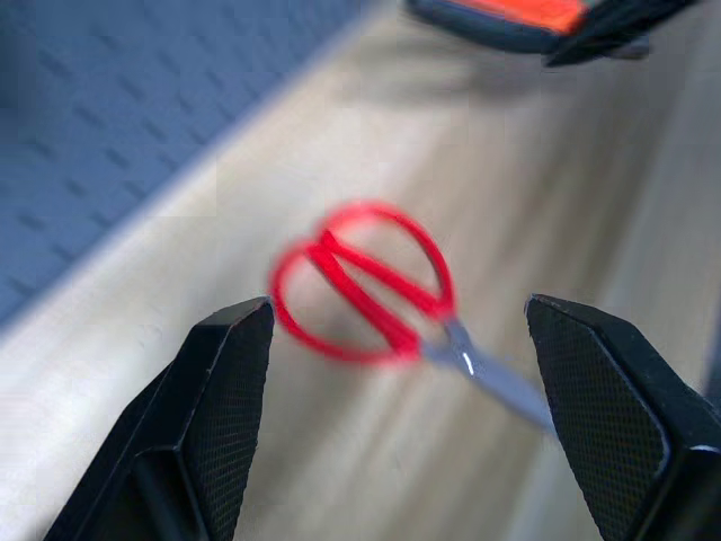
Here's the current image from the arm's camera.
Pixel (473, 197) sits 0.25 m from the camera.
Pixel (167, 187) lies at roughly 0.25 m from the camera.
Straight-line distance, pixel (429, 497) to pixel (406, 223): 0.13 m.
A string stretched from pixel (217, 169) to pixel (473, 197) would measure 0.15 m.
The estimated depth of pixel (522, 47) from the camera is 0.24 m.
